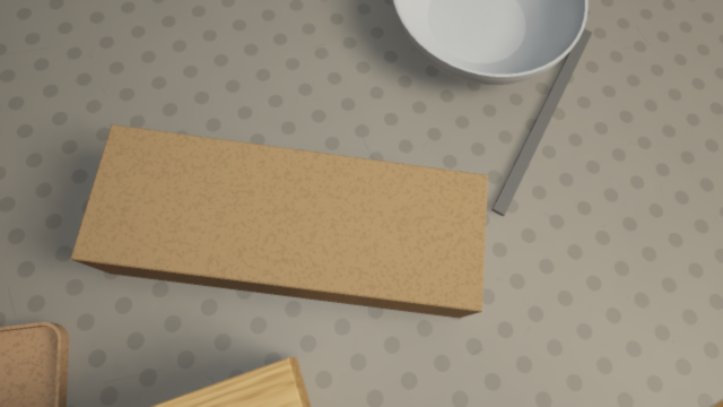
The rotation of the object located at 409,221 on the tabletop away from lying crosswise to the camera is 7 degrees.
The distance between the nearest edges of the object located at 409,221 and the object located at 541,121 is 0.020 m.
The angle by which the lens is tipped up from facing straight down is 18 degrees.
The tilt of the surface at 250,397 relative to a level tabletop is 0 degrees.
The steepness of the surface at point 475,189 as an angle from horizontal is 0 degrees.
